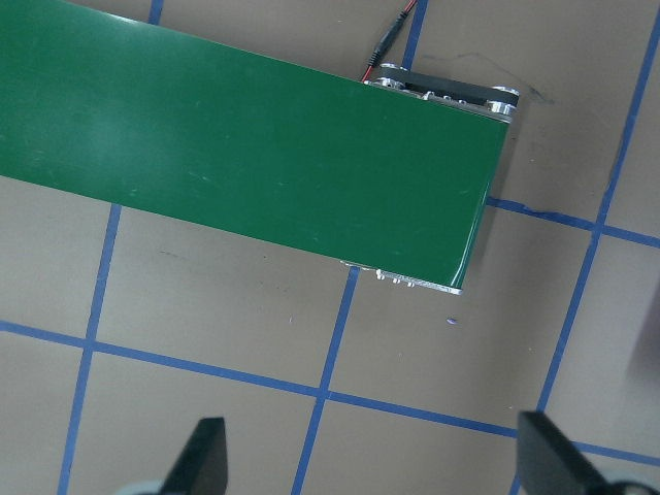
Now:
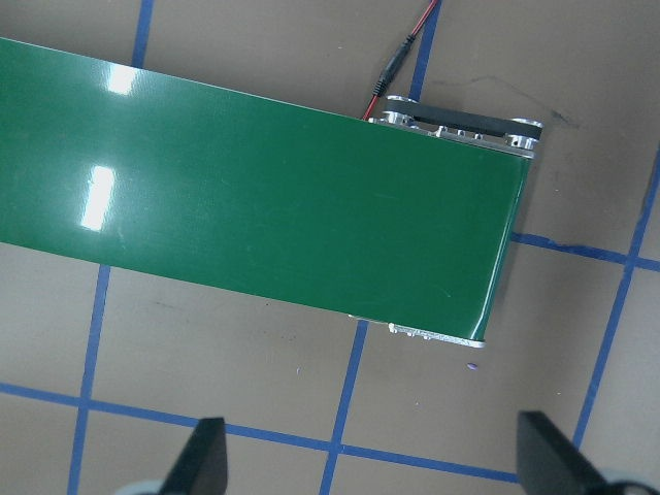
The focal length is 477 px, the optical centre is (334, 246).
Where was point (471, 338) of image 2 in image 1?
[451, 285]
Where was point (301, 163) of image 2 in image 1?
[302, 118]
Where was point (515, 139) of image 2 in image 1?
[494, 105]
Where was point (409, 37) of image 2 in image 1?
[403, 13]
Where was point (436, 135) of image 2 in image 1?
[424, 98]
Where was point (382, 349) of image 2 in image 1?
[369, 301]
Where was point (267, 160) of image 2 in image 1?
[271, 114]
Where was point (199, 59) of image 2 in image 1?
[210, 25]
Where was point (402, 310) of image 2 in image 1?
[390, 257]
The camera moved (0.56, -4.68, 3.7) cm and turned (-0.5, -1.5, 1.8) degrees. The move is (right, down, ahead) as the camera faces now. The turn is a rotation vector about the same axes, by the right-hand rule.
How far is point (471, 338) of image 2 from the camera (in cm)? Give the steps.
In image 1: (451, 285)
Lens distortion: small
With the camera's turn undone = (451, 285) rotated by (0.5, 1.5, -1.8) degrees = (465, 277)
Shift in y = 277 - 338 = -61 px
Pixels from centre = 277 - 246 = 31 px
Depth = (focal length × move down - pixels from centre × move ahead) / shift = (477 × (-4.68) - 31 × 3.7) / (-61) = (-2232.36 - 114.7) / (-61) = -2347.06 / (-61) = 38.5 cm
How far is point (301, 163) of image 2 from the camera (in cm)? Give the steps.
In image 1: (302, 118)
Lens distortion: small
With the camera's turn undone = (302, 118) rotated by (0.5, 1.5, -1.8) degrees = (310, 115)
Shift in y = 115 - 163 = -48 px
Pixels from centre = 115 - 246 = -131 px
Depth = (focal length × move down - pixels from centre × move ahead) / shift = (477 × (-4.68) - (-131) × 3.7) / (-48) = (-2232.36 - (-484.7)) / (-48) = -1747.66 / (-48) = 36.4 cm
